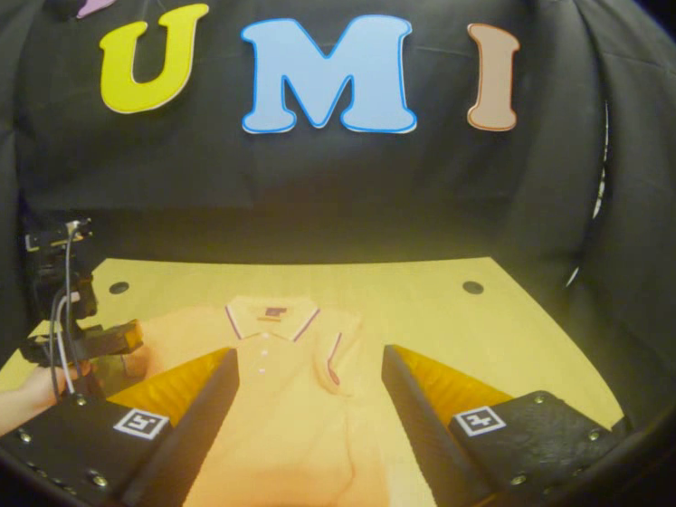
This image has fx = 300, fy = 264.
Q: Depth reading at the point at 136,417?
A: around 6.2 cm
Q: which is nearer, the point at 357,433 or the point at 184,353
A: the point at 357,433
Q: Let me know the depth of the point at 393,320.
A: around 54.5 cm
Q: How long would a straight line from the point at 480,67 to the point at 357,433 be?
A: around 79.5 cm
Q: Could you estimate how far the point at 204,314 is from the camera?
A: around 51.3 cm
